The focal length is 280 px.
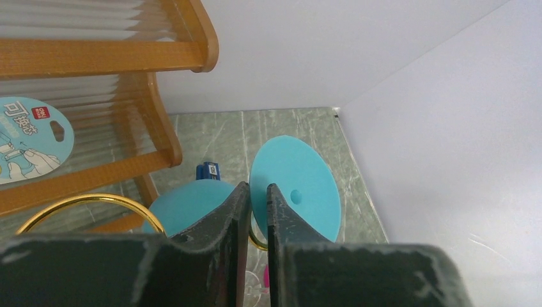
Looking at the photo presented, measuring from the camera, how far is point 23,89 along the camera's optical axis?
10.13 inches

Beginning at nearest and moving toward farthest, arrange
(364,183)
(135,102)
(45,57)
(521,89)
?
(45,57) < (135,102) < (521,89) < (364,183)

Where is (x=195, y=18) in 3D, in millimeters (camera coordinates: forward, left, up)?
(215, 58, 107)

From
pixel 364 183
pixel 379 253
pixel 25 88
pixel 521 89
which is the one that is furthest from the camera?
pixel 364 183

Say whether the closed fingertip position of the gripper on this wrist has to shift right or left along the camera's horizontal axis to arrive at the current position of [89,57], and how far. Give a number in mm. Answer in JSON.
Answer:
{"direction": "left", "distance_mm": 105}

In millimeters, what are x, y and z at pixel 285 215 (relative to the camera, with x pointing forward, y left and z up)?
(97, -5, -21)

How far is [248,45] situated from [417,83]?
1.601 feet

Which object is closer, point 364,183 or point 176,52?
point 176,52

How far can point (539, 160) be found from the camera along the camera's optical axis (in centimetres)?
53.6

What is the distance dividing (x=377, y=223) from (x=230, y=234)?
75.2 cm

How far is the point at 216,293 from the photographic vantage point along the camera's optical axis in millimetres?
59

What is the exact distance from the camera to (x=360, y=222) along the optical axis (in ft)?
2.33

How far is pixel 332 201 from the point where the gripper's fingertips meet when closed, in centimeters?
5.5

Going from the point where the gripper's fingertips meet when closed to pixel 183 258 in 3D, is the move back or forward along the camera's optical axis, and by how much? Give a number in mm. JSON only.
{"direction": "back", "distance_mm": 110}

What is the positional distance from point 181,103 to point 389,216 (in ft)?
2.10

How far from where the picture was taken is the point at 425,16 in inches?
19.37

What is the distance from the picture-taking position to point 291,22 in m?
0.39

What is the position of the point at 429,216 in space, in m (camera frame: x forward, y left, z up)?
(0.706, -0.410, -0.158)

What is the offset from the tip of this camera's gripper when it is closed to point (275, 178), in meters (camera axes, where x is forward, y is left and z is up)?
(0.012, -0.009, 0.004)

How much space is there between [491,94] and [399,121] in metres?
0.20

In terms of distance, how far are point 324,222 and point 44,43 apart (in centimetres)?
19.2

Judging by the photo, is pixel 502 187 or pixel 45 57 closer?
pixel 45 57

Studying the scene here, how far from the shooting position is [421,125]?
27.16 inches

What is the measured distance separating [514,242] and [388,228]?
27.8 cm

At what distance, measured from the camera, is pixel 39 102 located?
25.9cm

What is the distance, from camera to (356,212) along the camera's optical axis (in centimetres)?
71.4

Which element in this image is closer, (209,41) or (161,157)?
(209,41)
